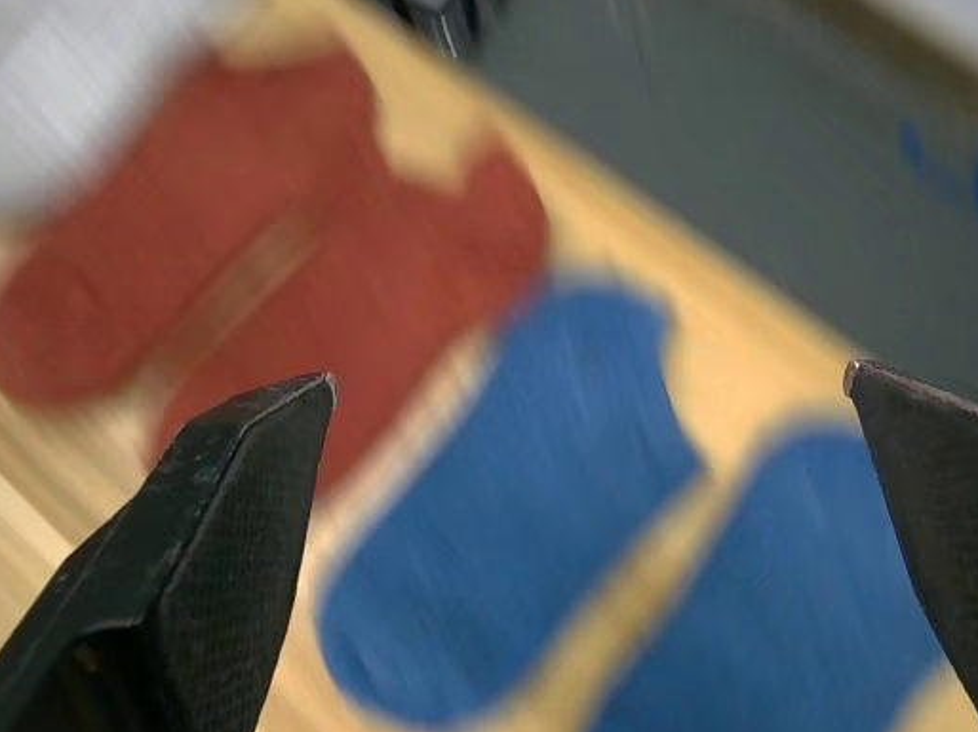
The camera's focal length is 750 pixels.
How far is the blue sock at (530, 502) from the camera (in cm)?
27.9
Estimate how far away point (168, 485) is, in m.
0.069
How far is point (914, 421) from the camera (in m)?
0.089
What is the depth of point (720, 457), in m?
0.287
